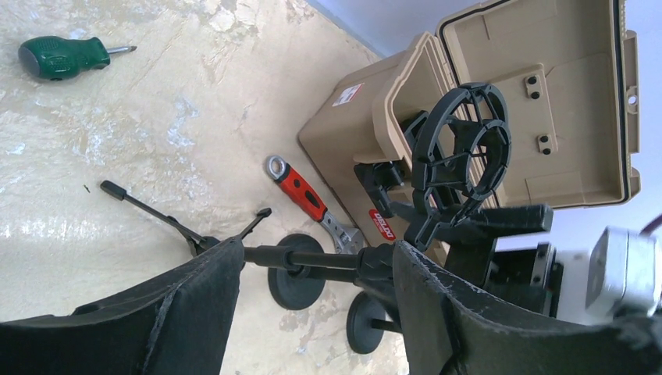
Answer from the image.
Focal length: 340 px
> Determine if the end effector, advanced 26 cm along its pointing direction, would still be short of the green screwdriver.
Nope
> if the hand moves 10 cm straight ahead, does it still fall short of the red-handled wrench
Yep
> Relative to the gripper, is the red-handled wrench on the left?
Nope
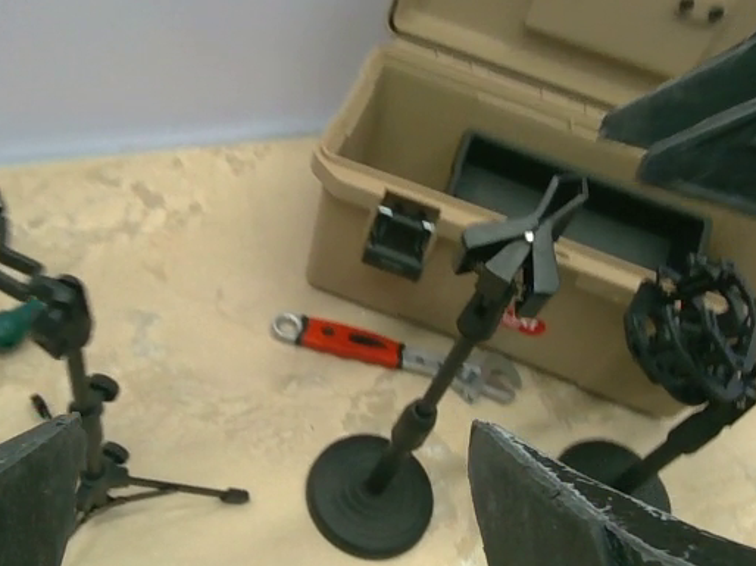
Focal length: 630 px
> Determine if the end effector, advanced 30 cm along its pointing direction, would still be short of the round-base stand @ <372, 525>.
Nope
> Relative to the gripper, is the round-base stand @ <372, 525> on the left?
Nope
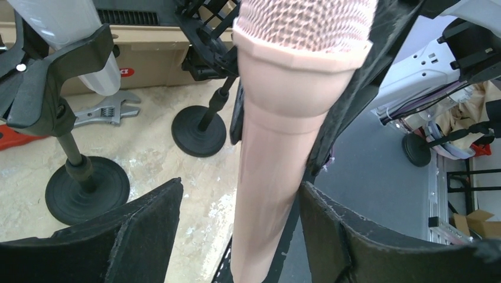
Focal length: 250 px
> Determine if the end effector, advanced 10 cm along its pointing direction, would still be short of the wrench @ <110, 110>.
Yep
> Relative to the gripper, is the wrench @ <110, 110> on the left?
Yep
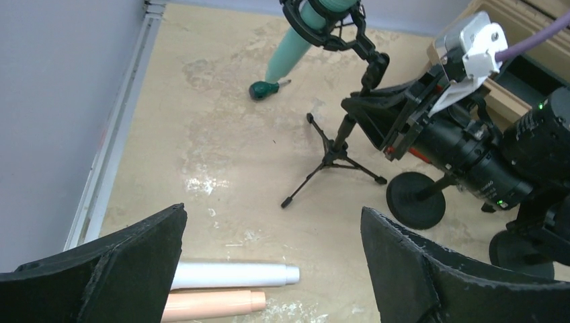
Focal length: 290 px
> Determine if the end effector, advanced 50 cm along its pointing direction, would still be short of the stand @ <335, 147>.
Nope
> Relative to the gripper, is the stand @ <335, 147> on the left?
Nope
